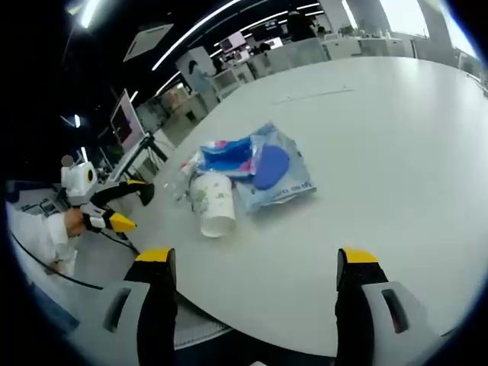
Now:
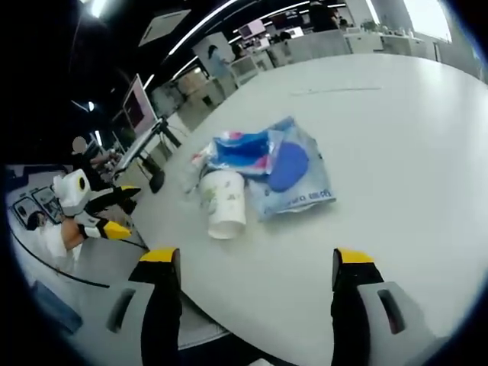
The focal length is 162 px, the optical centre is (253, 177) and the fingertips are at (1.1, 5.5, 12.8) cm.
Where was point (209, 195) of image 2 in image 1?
[200, 196]
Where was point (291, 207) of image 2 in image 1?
[276, 200]
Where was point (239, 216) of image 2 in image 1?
[228, 212]
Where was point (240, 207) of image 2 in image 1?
[229, 204]
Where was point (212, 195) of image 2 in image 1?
[203, 195]
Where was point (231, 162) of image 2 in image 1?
[217, 168]
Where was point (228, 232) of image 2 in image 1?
[219, 231]
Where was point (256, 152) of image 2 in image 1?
[241, 157]
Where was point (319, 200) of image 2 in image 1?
[301, 191]
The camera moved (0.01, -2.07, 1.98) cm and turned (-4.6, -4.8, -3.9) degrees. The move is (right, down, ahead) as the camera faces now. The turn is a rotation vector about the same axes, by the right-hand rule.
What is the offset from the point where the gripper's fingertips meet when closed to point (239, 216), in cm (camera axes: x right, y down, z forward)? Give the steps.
Match in image 1: (228, 212)
Lens distortion: small
Corrected for the turn = (228, 212) rotated by (4.6, 4.8, 3.9) degrees = (240, 197)
Shift in y = 197 − 216 = -19 px
Pixels from centre = 197 − 177 = 20 px
Depth = (focal length × move down − pixels from centre × move ahead) / shift = (162 × (-2.07) − 20 × 1.98) / (-19) = (-335.34 − 39.6) / (-19) = -374.94 / (-19) = 19.7 cm
Right of the camera = (x − centre x) × depth / focal length = (239 − 253) × 19.7 / 162 = -1.7 cm
Down from the camera = (y − centre y) × depth / focal length = (216 − 177) × 19.7 / 162 = 4.7 cm
Offset = (right, down, depth) − fingertips = (-1.7, 4.7, 19.7) − (1.1, 5.5, 12.8) = (-2.8, -0.8, 6.9) cm
Between the fingers? no
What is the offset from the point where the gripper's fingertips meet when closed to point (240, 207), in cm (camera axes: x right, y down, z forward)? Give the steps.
Match in image 1: (229, 204)
Lens distortion: small
Corrected for the turn = (229, 204) rotated by (4.6, 4.8, 3.9) degrees = (242, 189)
Shift in y = 189 − 207 = -18 px
Pixels from centre = 189 − 177 = 12 px
Depth = (focal length × move down − pixels from centre × move ahead) / shift = (162 × (-2.07) − 12 × 1.98) / (-18) = (-335.34 − 23.76) / (-18) = -359.1 / (-18) = 20.0 cm
Right of the camera = (x − centre x) × depth / focal length = (240 − 253) × 20.0 / 162 = -1.6 cm
Down from the camera = (y − centre y) × depth / focal length = (207 − 177) × 20.0 / 162 = 3.7 cm
Offset = (right, down, depth) − fingertips = (-1.6, 3.7, 20.0) − (1.1, 5.5, 12.8) = (-2.7, -1.8, 7.2) cm
Between the fingers? no
